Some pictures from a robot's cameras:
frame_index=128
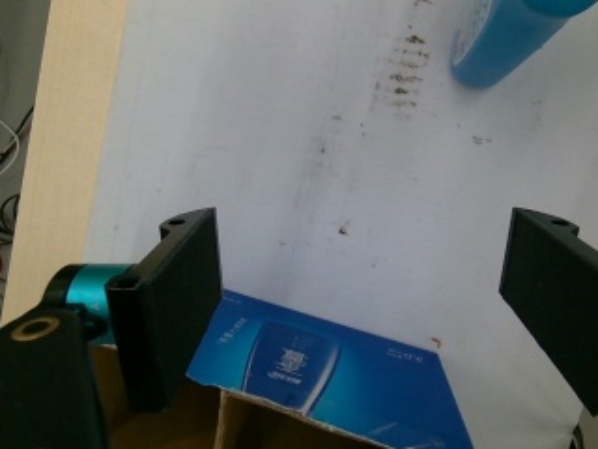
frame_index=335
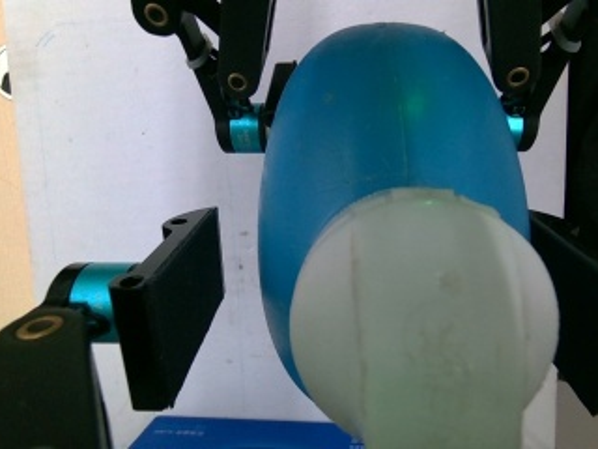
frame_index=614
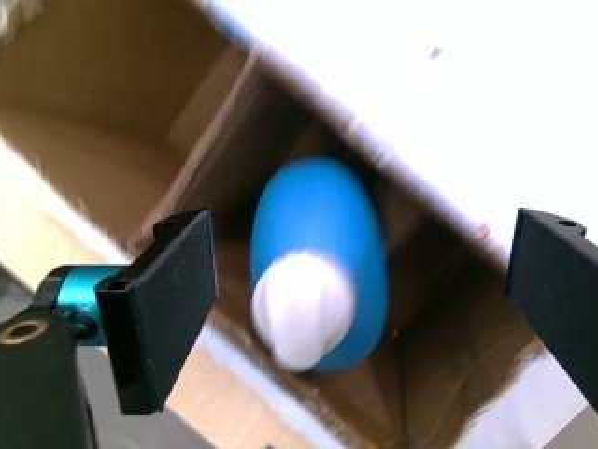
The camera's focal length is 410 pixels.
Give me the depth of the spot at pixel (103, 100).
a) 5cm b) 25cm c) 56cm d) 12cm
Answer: b) 25cm
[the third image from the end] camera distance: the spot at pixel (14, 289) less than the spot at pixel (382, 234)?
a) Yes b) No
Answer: b) No
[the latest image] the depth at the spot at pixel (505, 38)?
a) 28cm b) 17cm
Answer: a) 28cm
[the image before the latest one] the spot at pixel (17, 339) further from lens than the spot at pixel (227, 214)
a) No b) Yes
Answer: a) No
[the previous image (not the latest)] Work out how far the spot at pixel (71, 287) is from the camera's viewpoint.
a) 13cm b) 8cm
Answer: b) 8cm
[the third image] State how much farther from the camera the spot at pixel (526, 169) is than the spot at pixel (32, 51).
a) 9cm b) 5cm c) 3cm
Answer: a) 9cm
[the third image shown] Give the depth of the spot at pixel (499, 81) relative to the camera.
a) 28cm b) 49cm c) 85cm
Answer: a) 28cm
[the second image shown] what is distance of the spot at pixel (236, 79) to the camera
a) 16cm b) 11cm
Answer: b) 11cm
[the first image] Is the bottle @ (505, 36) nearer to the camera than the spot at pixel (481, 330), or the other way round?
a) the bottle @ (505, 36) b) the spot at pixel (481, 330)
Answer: a) the bottle @ (505, 36)
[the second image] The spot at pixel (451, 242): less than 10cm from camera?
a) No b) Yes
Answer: b) Yes
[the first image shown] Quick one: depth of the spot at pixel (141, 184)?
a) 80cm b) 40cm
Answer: b) 40cm
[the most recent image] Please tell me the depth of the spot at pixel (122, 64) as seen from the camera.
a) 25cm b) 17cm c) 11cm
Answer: a) 25cm
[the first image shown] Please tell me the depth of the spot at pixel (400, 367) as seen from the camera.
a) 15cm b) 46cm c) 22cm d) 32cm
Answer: d) 32cm
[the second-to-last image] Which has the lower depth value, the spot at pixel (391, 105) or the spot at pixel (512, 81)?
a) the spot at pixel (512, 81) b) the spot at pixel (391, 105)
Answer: b) the spot at pixel (391, 105)
